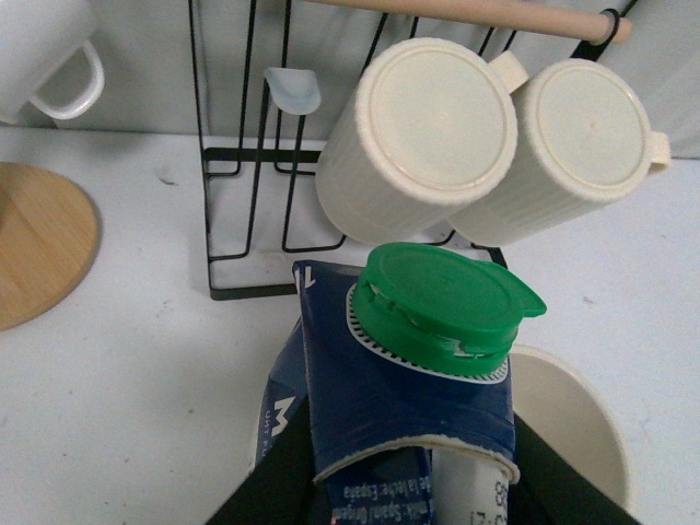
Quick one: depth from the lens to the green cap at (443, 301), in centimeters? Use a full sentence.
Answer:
In this image, the depth of the green cap at (443, 301) is roughly 7.3 centimeters.
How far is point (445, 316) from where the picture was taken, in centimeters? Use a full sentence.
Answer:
Relative to the camera, point (445, 316) sits at a depth of 6.9 centimeters.
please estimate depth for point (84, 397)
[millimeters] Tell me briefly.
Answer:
The camera is separated from point (84, 397) by 235 millimeters.
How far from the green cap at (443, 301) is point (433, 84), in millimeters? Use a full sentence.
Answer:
The distance separating point (433, 84) and the green cap at (443, 301) is roughly 140 millimeters.
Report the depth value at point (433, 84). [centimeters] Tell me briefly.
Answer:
In camera coordinates, point (433, 84) has a depth of 18.3 centimeters.
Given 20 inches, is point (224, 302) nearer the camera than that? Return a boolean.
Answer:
True
